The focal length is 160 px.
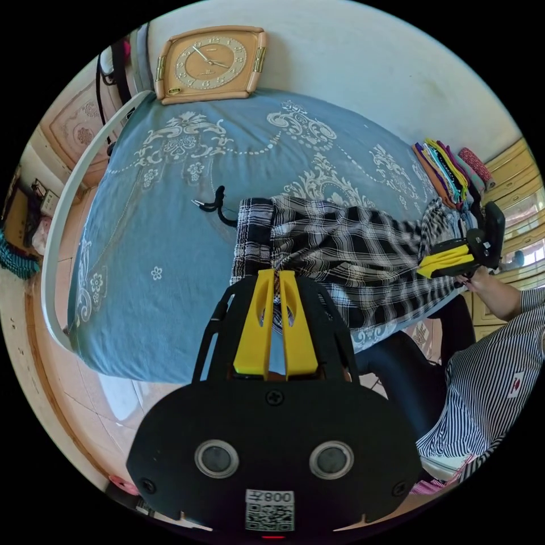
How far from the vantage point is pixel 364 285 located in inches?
14.25

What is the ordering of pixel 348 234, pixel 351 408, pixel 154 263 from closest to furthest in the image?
pixel 351 408 < pixel 154 263 < pixel 348 234

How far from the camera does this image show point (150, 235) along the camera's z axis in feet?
0.912

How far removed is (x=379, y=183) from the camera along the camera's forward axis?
0.473 meters

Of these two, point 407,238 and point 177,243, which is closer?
point 177,243

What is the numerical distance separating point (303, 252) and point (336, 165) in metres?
0.362

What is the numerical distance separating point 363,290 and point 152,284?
0.474 metres

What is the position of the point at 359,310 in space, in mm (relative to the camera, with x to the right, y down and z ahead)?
(200, 80, 341)

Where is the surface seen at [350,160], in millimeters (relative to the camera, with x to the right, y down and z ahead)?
(277, -427, 455)

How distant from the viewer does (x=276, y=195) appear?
360mm

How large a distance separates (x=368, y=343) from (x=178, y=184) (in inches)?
24.48

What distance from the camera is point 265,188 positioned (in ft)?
1.173

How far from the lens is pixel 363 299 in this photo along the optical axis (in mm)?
353

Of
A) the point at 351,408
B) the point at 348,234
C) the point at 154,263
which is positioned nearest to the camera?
the point at 351,408

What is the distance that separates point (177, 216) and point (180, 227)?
30 millimetres

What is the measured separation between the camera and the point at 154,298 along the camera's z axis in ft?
0.857

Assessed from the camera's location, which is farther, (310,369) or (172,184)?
(172,184)

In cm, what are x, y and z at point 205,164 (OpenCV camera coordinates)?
(-18.2, -29.4, 33.3)

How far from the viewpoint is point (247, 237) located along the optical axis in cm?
28.4

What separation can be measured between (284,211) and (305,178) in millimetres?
161

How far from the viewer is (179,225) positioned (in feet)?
0.973

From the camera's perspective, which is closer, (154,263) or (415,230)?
(154,263)

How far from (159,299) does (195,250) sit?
0.401 ft
